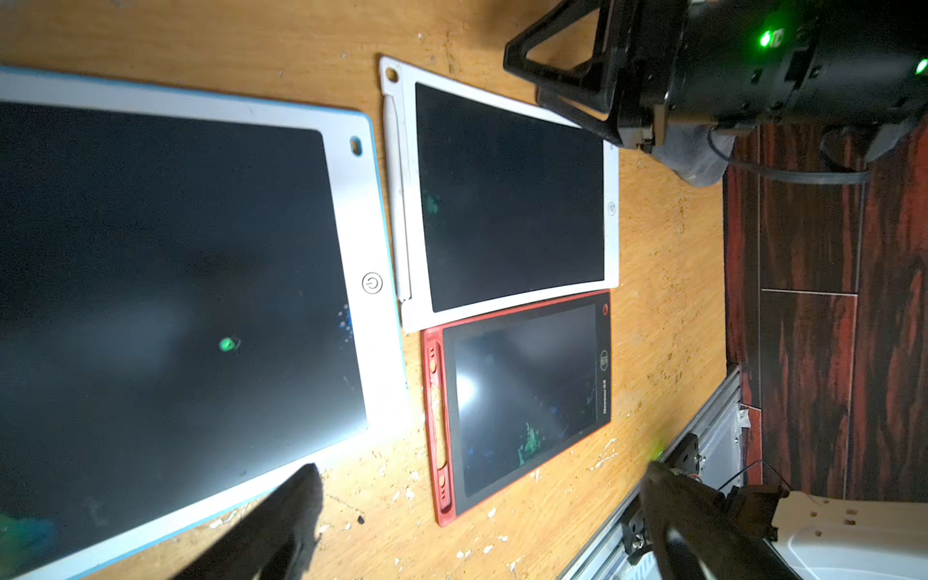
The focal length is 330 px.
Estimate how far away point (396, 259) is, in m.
0.213
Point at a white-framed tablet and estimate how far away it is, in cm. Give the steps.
Pixel: (201, 345)
Endpoints: (204, 93), (204, 520)
Apparent size = 520 − 93 = 427 px
True size ≈ 19.4 cm
Depth = focal length × true size ÷ apparent size = 330 × 19.4 ÷ 427 = 15.0 cm
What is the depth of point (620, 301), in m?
0.376
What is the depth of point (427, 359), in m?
0.230
